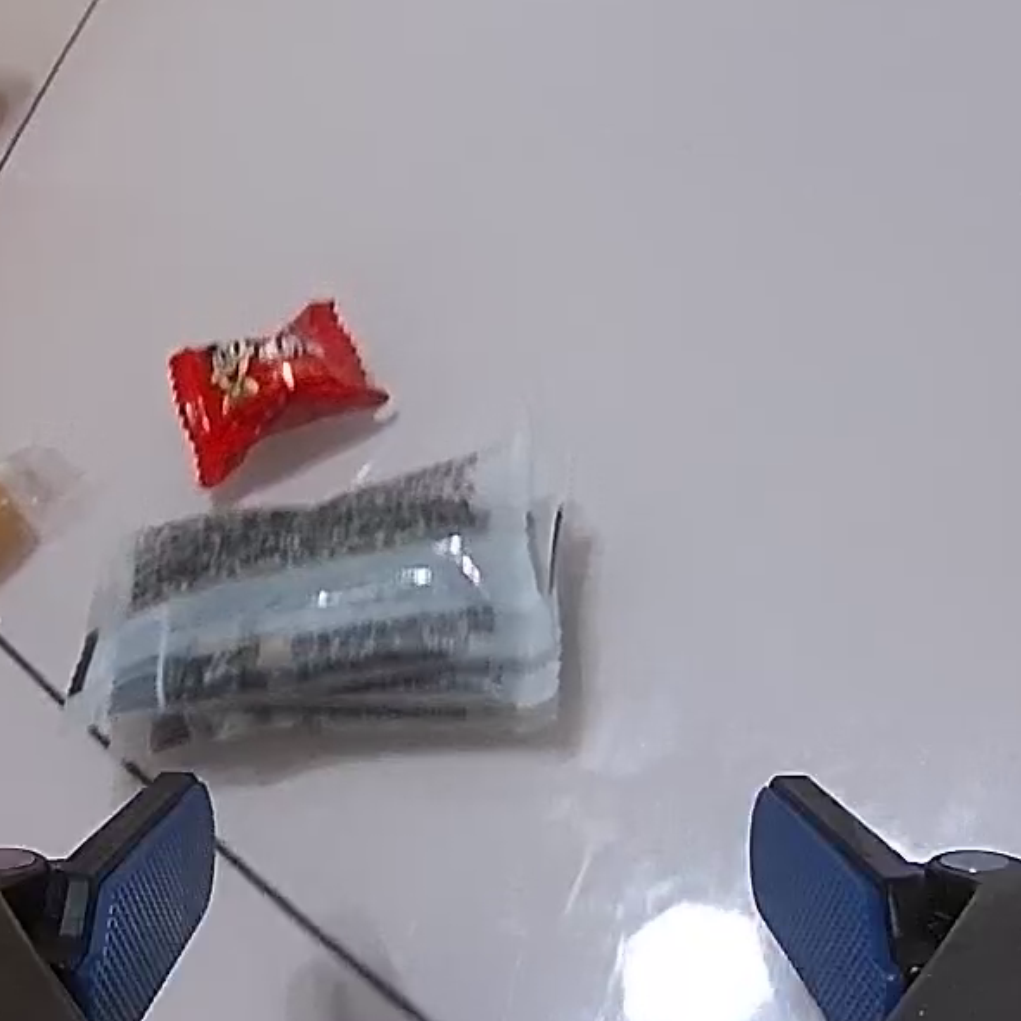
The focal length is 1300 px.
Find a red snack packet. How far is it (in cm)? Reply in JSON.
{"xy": [240, 391], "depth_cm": 25.1}
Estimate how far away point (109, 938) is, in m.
0.100
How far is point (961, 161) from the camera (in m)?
0.252
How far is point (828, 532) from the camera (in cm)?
21.6
